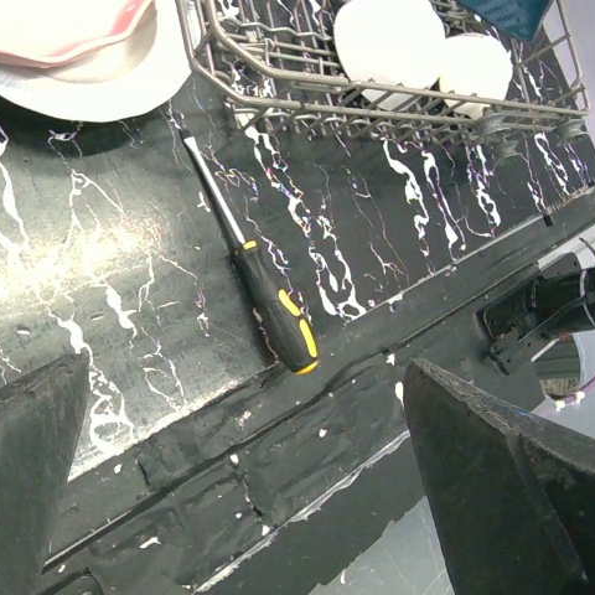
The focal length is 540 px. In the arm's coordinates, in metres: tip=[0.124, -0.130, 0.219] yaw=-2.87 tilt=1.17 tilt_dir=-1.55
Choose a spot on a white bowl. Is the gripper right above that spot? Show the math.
White bowl: pixel (387, 30)
Going straight down, the gripper lands at: (70, 398)
Offset right in the picture ~ 0.219 m
Offset up in the picture ~ 0.309 m
Picture right, in the arm's axes = (cos(yaw), sin(yaw)) = (cos(-2.87), sin(-2.87)) = (-0.963, -0.268)
Picture up, in the arm's axes = (-sin(yaw), cos(yaw)) = (0.268, -0.963)
Move = offset right * picture right + offset up * picture up = 0.219 * (-0.963, -0.268) + 0.309 * (0.268, -0.963) = (-0.128, -0.356) m
Target = tip + move = (0.124, -0.130) + (-0.128, -0.356) = (-0.004, -0.486) m
Length of the move = sqrt((-0.128)**2 + (-0.356)**2) = 0.378 m
Lined up (within 0.02 m)? 0.378 >= 0.02, so no
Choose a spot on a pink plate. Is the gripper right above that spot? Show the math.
Pink plate: pixel (11, 31)
Going straight down, the gripper lands at: (70, 398)
Offset right in the picture ~ -0.060 m
Offset up in the picture ~ 0.197 m
Picture right, in the arm's axes = (cos(yaw), sin(yaw)) = (cos(-2.87), sin(-2.87)) = (-0.963, -0.268)
Picture up, in the arm's axes = (-sin(yaw), cos(yaw)) = (0.268, -0.963)
Move = offset right * picture right + offset up * picture up = -0.060 * (-0.963, -0.268) + 0.197 * (0.268, -0.963) = (0.111, -0.174) m
Target = tip + move = (0.124, -0.130) + (0.111, -0.174) = (0.235, -0.304) m
Length of the move = sqrt(0.111**2 + (-0.174)**2) = 0.206 m
Lined up (within 0.02 m)? 0.206 >= 0.02, so no
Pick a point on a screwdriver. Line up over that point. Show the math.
Screwdriver: pixel (289, 331)
Going straight down, the gripper lands at: (70, 398)
Offset right in the picture ~ 0.139 m
Offset up in the picture ~ 0.049 m
Picture right, in the arm's axes = (cos(yaw), sin(yaw)) = (cos(-2.87), sin(-2.87)) = (-0.963, -0.268)
Picture up, in the arm's axes = (-sin(yaw), cos(yaw)) = (0.268, -0.963)
Move = offset right * picture right + offset up * picture up = 0.139 * (-0.963, -0.268) + 0.049 * (0.268, -0.963) = (-0.121, -0.084) m
Target = tip + move = (0.124, -0.130) + (-0.121, -0.084) = (0.003, -0.214) m
Length of the move = sqrt((-0.121)**2 + (-0.084)**2) = 0.147 m
Lined up before the move (within 0.02 m)? 0.147 >= 0.02, so no
